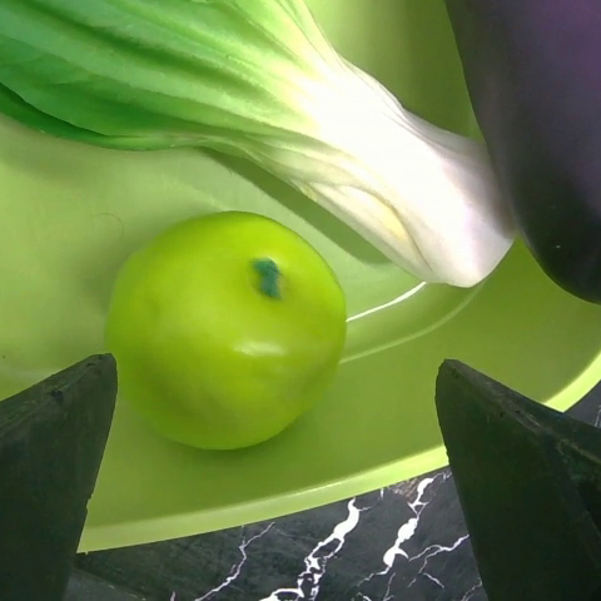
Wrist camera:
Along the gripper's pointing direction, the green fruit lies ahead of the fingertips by 15 mm.
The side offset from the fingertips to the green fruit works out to 13 mm to the left.
